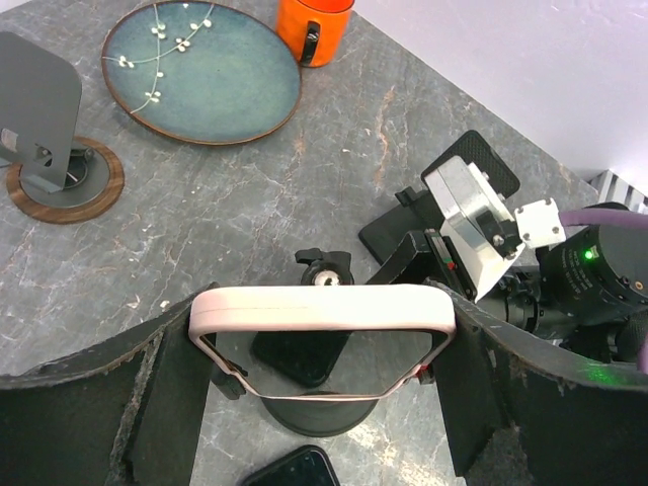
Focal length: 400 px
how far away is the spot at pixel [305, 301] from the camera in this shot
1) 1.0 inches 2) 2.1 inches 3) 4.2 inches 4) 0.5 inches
3

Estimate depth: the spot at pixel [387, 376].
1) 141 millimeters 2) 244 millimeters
1

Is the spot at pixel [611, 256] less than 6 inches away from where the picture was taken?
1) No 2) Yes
1

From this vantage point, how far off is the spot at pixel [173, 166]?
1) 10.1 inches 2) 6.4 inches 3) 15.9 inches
3

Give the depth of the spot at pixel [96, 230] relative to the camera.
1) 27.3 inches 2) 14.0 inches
2

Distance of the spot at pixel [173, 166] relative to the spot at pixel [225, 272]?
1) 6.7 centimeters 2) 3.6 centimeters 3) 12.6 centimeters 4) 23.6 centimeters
3

